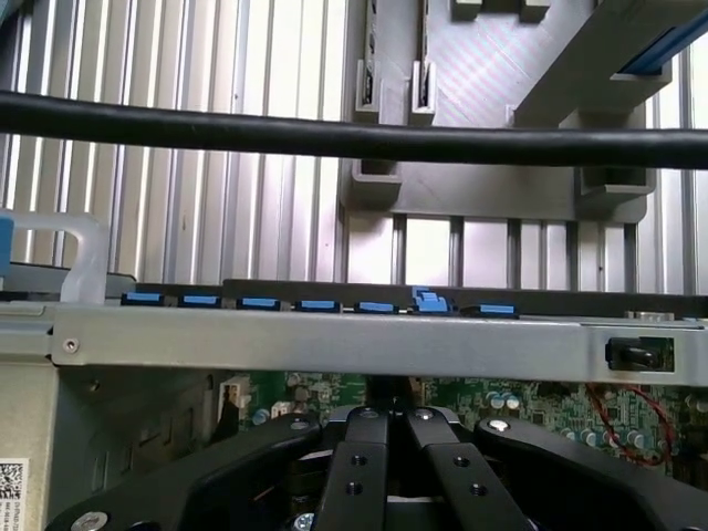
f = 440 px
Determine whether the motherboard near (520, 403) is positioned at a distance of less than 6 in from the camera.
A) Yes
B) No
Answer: B) No
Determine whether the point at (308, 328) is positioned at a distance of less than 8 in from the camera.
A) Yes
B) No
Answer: A) Yes
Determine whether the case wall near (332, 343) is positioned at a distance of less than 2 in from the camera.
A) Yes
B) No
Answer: B) No
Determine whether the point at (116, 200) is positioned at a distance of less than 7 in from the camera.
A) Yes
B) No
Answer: B) No
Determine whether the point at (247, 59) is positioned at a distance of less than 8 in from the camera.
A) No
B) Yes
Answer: A) No
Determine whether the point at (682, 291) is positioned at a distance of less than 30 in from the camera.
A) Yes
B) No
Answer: A) Yes
